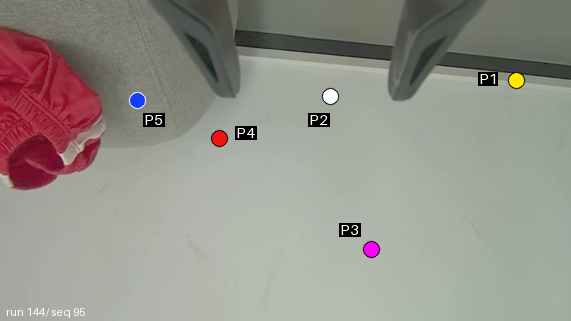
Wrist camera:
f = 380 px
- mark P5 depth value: 15.6 inches.
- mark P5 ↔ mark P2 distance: 15.6 inches.
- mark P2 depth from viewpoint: 27.8 inches.
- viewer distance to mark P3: 23.3 inches.
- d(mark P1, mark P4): 23.8 inches.
